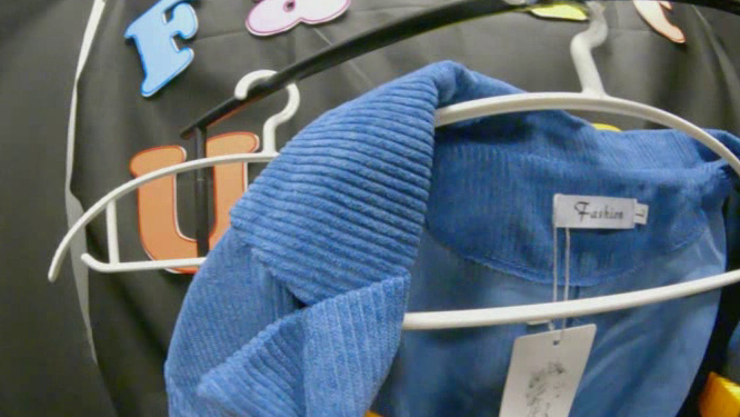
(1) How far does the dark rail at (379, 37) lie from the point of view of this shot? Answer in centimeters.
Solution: 19.2cm
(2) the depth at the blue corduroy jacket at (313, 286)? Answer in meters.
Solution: 0.096m
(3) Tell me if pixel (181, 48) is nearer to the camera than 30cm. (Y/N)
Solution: N
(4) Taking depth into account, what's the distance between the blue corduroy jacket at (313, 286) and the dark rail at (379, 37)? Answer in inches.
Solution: 6.8in
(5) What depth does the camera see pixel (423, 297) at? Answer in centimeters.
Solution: 12.9cm
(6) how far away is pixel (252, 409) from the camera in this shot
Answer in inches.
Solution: 3.5in
